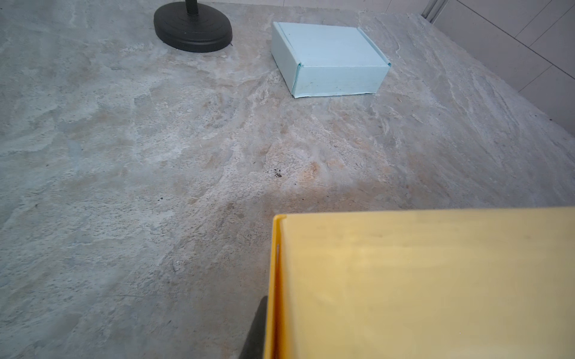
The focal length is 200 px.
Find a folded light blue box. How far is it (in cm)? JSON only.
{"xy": [329, 56], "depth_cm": 27.9}
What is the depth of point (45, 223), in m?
0.157
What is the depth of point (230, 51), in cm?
31.6
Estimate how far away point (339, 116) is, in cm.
28.7
